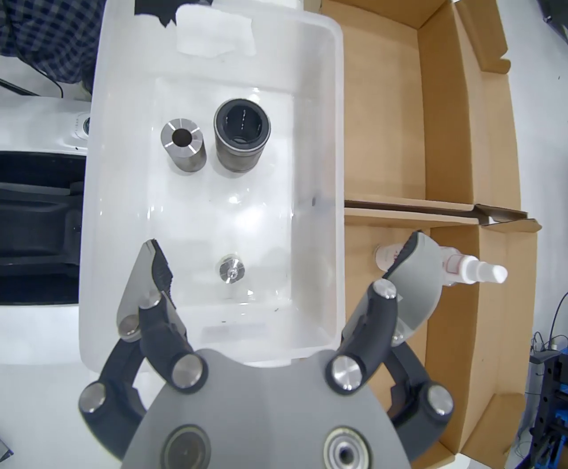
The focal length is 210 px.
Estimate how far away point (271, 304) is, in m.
0.26
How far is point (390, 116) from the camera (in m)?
0.31
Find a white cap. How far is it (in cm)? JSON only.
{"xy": [478, 271], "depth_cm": 17.3}
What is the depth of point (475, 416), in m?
0.27
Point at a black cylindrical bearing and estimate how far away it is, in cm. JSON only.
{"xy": [241, 124], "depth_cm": 21.2}
